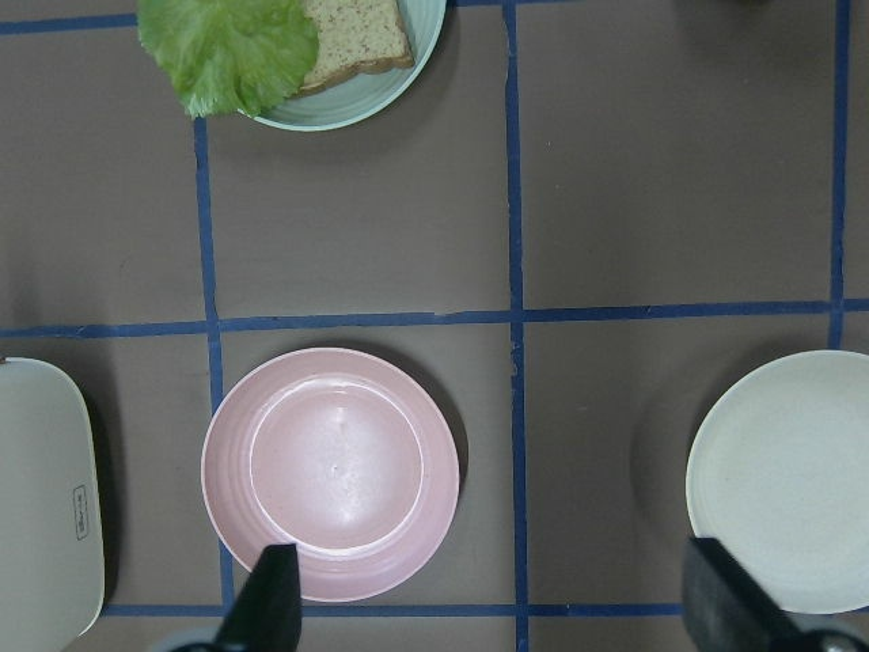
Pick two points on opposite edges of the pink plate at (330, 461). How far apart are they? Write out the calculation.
Physical size ≈ 20.9 cm
Edges: (214, 415), (447, 529)
Size in the image = √((447 - 214)² + (529 - 415)²) = 259 px
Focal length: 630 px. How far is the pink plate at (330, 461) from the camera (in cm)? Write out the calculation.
Depth = focal length · physical size / size in the image = 630 · 20.9 / 259 = 50.8 cm
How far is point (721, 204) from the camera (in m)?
0.482
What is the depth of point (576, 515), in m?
0.508
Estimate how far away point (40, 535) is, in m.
0.454
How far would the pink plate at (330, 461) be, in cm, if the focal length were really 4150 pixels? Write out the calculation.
Depth = focal length · physical size / size in the image = 4150 · 20.9 / 259 = 334.9 cm
